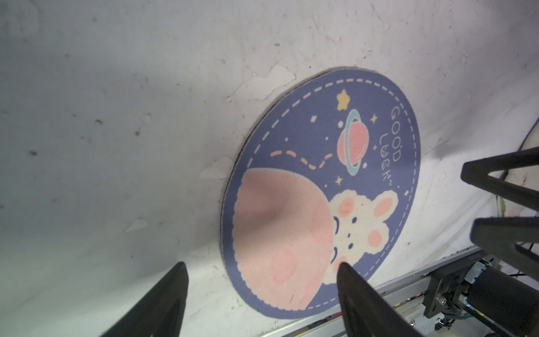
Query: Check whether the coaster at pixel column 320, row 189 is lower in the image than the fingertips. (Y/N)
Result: N
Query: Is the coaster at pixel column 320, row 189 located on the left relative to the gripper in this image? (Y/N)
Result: N
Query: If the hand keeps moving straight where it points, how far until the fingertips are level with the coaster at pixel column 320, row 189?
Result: 5 cm
